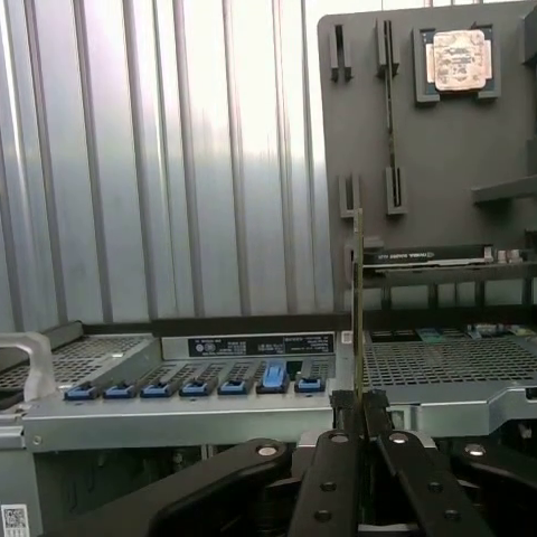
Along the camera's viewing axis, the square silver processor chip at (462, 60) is 328 mm out.
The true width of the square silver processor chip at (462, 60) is 42 mm.
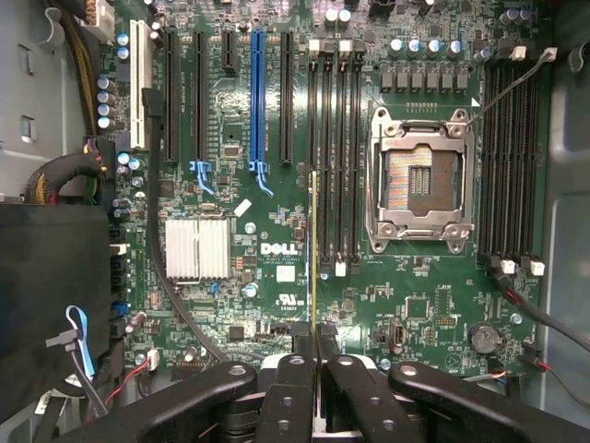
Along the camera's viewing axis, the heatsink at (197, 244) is 260 mm out.
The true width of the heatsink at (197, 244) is 45 mm.
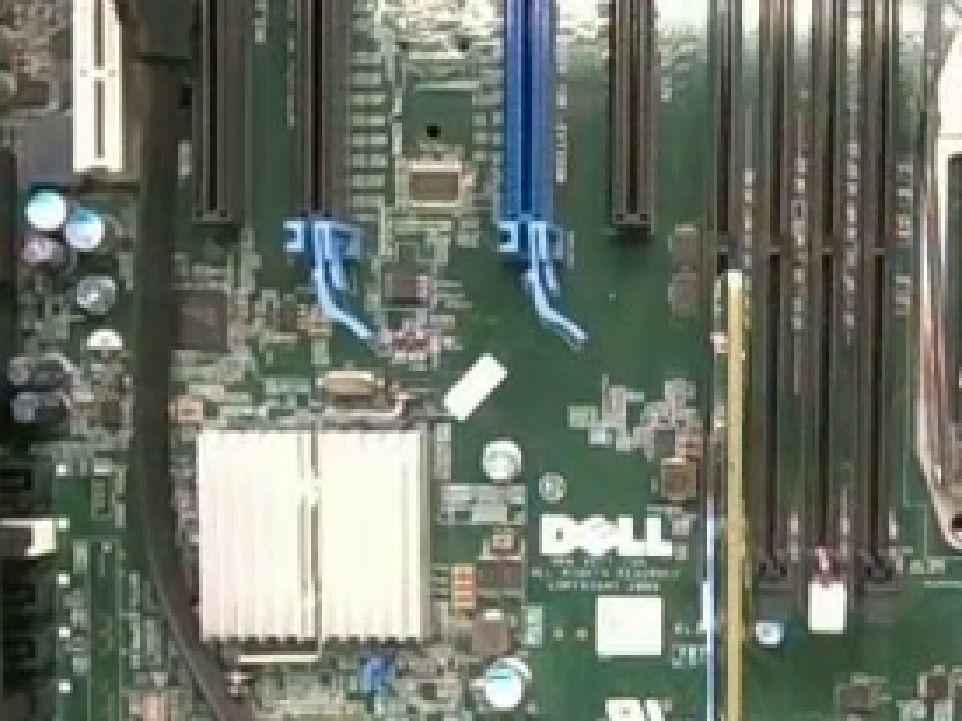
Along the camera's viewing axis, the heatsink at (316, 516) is 275 mm out.
